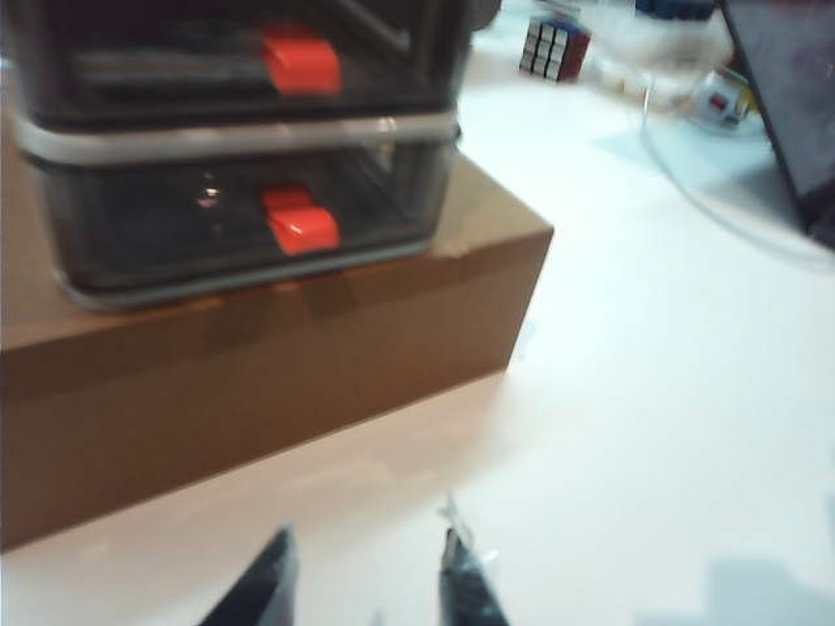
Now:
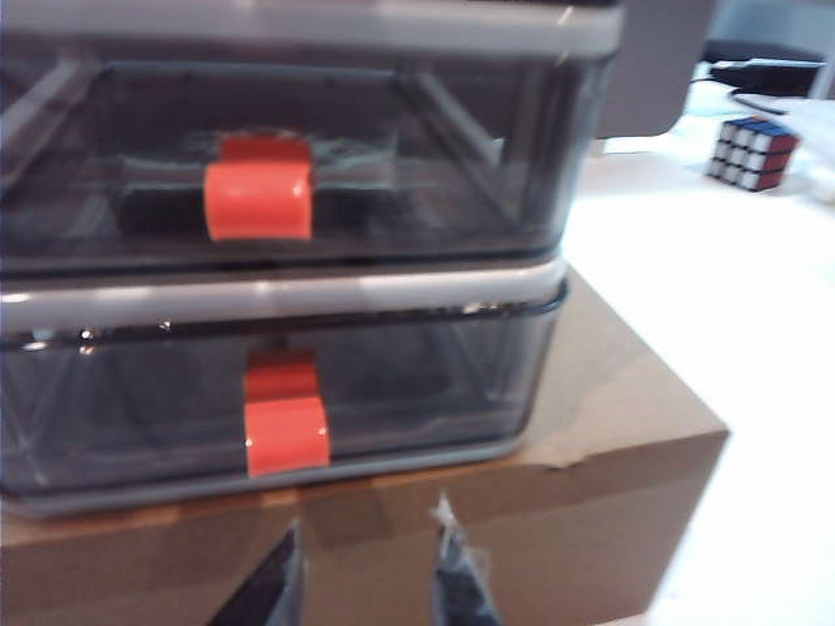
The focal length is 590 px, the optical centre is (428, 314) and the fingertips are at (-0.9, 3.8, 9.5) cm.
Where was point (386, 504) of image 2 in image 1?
[353, 287]
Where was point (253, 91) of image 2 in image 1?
out of view
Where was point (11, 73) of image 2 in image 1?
out of view
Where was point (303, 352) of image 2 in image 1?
[295, 182]
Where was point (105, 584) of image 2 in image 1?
[171, 356]
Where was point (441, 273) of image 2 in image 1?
[390, 117]
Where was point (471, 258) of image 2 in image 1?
[405, 108]
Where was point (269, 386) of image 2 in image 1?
[282, 202]
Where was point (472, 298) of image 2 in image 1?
[408, 134]
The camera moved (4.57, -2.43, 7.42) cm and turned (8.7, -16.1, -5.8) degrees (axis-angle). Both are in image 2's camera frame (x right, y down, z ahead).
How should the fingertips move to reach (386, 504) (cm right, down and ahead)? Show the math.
In image 1: (353, 287)
Lens distortion: small
Without the rotation = (353, 287) rotated by (-8.7, 16.1, 5.8) degrees = (519, 378)
Disparity in x = 519 - 386 = 133 px
Pixels from centre = 519 - 428 = 91 px
Depth = (focal length × move right - pixels from centre × move ahead) / disparity = (590 × 4.57 - 91 × 7.42) / 133 = (2696.3 - 675.22) / 133 = 2021.08 / 133 = 15.2 cm
Right of the camera = (x - centre x) × depth / focal length = (386 - 428) × 15.2 / 590 = -1.1 cm
Down from the camera = (y - centre y) × depth / focal length = (504 - 314) × 15.2 / 590 = 4.9 cm
Offset = (right, down, depth) - fingertips = (-1.1, 4.9, 15.2) - (-0.9, 3.8, 9.5) = (-0.2, 1.1, 5.7) cm
Between the fingers? no
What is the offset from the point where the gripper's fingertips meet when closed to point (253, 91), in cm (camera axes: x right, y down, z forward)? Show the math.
In image 1: out of view, so can't triangulate
Depth by eye ≈ 10.2 cm
Right of the camera = (x - centre x) × depth / focal length = (253 - 428) × 10.2 / 590 = -3.0 cm
Down from the camera = (y - centre y) × depth / focal length = (91 - 314) × 10.2 / 590 = -3.9 cm
Offset = (right, down, depth) - fingertips = (-3.0, -3.9, 10.2) - (-0.9, 3.8, 9.5) = (-2.1, -7.7, 0.7) cm
Between the fingers? no
